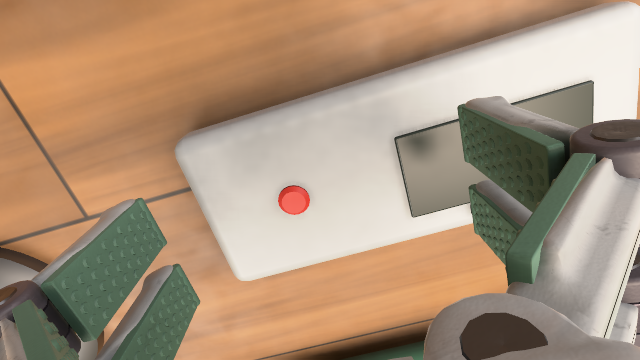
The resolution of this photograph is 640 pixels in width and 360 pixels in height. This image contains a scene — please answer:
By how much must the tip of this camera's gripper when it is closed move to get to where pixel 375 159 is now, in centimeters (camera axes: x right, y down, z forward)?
(2.9, -2.3, 3.9)

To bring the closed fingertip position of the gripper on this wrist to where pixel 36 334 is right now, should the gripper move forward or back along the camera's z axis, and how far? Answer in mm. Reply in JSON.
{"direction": "back", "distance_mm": 64}

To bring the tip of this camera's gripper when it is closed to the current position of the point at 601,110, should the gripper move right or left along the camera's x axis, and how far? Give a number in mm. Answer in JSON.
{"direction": "right", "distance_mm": 132}

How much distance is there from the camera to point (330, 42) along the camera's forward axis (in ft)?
0.555

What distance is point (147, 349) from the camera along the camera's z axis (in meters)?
0.106

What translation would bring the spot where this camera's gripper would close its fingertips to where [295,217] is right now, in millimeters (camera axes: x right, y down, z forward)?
(-10, 7, 51)

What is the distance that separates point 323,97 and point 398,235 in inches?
3.25

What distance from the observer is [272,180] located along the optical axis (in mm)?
171

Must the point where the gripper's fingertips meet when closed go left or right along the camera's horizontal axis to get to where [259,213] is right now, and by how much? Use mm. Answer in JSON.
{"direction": "left", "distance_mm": 29}

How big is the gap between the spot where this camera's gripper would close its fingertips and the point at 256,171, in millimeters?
53

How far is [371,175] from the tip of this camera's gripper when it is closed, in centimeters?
5.3

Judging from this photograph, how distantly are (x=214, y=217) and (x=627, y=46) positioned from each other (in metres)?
0.204

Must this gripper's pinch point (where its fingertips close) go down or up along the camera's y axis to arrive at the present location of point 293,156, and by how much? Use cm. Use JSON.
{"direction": "up", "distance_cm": 2.4}

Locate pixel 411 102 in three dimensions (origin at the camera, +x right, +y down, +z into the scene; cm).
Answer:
(4.1, -3.5, 15.7)

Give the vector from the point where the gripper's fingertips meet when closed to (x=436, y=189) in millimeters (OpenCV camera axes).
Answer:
(60, -8, 43)

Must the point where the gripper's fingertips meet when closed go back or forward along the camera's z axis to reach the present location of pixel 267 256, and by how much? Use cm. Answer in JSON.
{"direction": "forward", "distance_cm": 6.1}

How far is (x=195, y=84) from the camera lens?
0.176 meters

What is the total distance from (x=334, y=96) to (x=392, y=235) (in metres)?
0.079

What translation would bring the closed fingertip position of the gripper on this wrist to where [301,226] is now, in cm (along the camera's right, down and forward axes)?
(-0.7, 1.2, 5.3)

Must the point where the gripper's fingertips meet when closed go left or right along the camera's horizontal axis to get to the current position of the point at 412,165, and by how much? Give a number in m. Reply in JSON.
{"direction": "right", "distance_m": 0.047}
